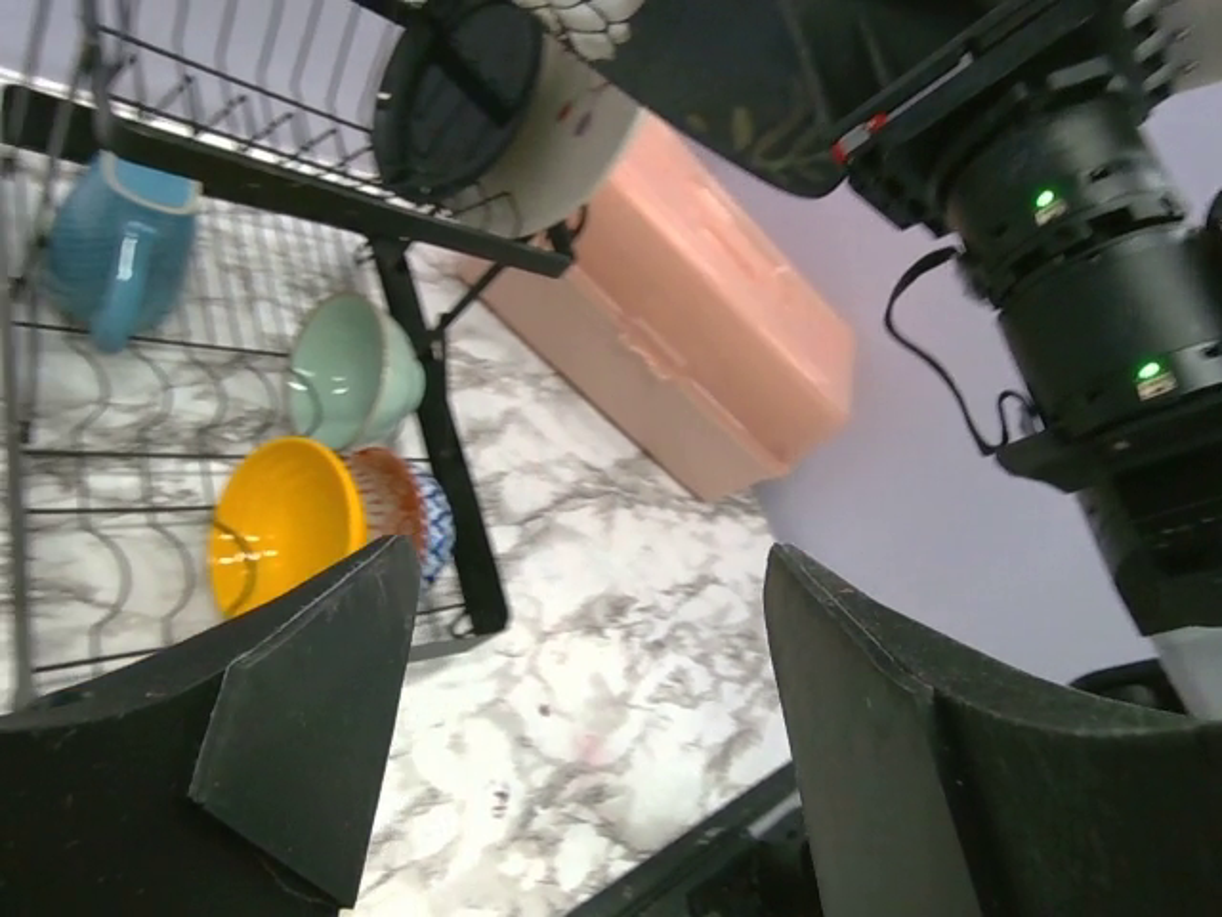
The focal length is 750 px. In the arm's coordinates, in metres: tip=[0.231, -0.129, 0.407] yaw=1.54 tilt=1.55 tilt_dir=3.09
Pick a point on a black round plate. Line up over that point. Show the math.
Black round plate: pixel (455, 90)
Going straight down, the gripper lands at: (122, 866)
Error right in the picture ≈ -0.015 m (measured parallel to the ground, though from here the point appears right of the landing spot)
Error up in the picture ≈ 0.397 m
Picture right, in the arm's axes = (cos(yaw), sin(yaw)) = (cos(1.54), sin(1.54)) = (0.031, 1.000)
Picture up, in the arm's axes = (-sin(yaw), cos(yaw)) = (-1.000, 0.031)
Move = error right × picture right + error up × picture up = -0.015 × (0.031, 1.000) + 0.397 × (-1.000, 0.031) = (-0.397, -0.003) m
New position = tip + move = (0.231, -0.129) + (-0.397, -0.003) = (-0.166, -0.132) m
Distance to move = √((-0.397)² + (-0.003)²) = 0.397 m
Lined up before the move (within 0.02 m)? 0.397 ≥ 0.02, so no
